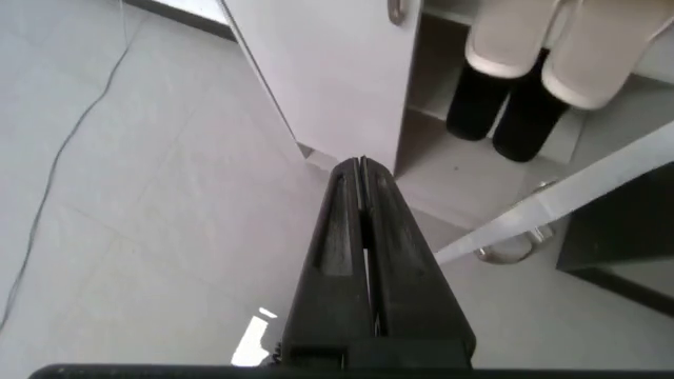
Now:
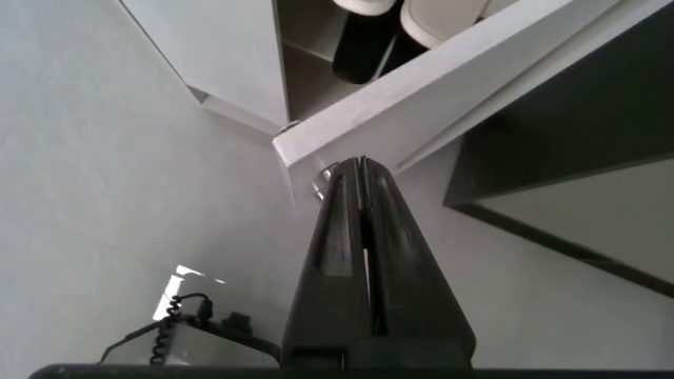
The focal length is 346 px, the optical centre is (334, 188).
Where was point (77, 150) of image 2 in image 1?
[197, 198]
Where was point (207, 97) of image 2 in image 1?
[312, 152]
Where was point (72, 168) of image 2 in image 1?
[192, 215]
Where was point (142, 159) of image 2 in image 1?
[250, 208]
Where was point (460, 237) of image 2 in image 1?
[579, 307]
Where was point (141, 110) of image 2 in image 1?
[252, 164]
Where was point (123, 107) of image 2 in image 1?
[237, 162]
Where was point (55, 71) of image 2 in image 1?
[187, 131]
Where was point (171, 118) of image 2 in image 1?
[277, 171]
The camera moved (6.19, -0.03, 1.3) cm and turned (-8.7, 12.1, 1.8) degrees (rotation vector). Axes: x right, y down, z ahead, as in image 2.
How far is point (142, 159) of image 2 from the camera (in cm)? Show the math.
In image 1: (250, 208)
Lens distortion: small
Without the rotation = (250, 208) rotated by (8.7, -12.1, -1.8) degrees = (167, 159)
Shift in x = 167 - 142 = 25 px
Pixels from centre = 167 - 334 = -167 px
Depth = (focal length * move right - pixels from centre * move ahead) / shift = (346 * 6.19 - (-167) * 1.3) / 25 = (2141.74 - (-217.1)) / 25 = 2358.84 / 25 = 94.4 cm
